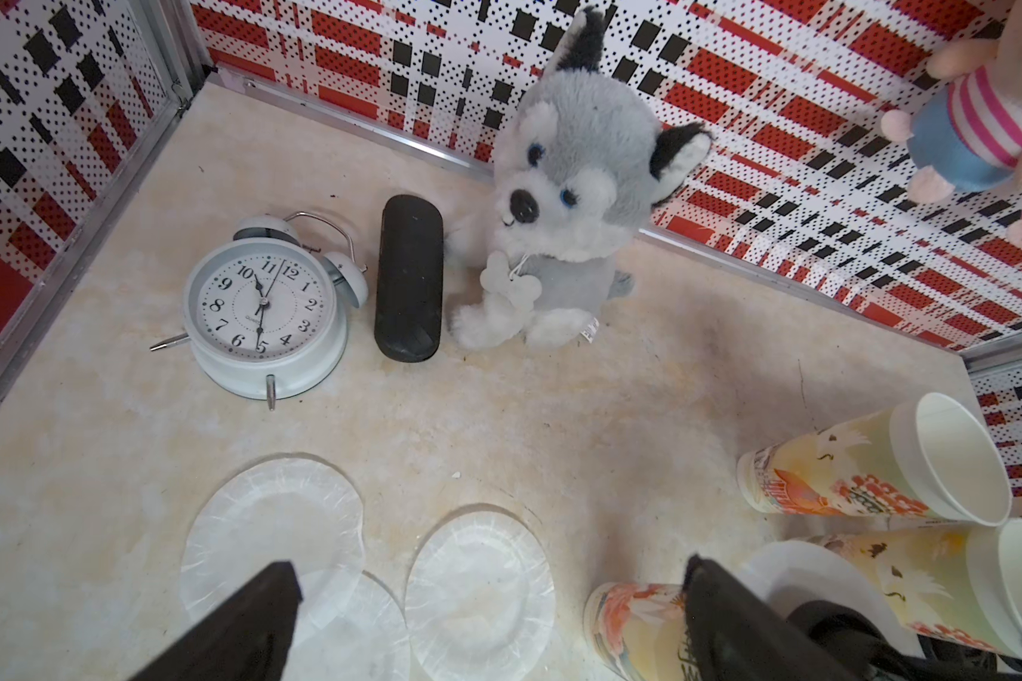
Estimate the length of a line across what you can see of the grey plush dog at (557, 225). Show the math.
True size ≈ 21.2 cm
Opposite edges: (490, 347), (632, 91)
Size in pixels = √((632 - 490)² + (347 - 91)²) = 293 px
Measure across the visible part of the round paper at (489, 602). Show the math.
True size ≈ 11.8 cm
Opposite edges: (407, 622), (553, 587)
Size in pixels = √((553 - 407)² + (622 - 587)²) = 150 px
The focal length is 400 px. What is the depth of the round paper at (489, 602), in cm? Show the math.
Distance from the camera = focal length × true size / size in pixels = 400 × 11.8 / 150 = 31.5 cm
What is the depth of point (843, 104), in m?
0.41
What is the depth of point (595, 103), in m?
0.23
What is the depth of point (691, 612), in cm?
9.0
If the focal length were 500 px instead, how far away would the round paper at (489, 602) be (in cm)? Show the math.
Distance from the camera = focal length × true size / size in pixels = 500 × 11.8 / 150 = 39.3 cm
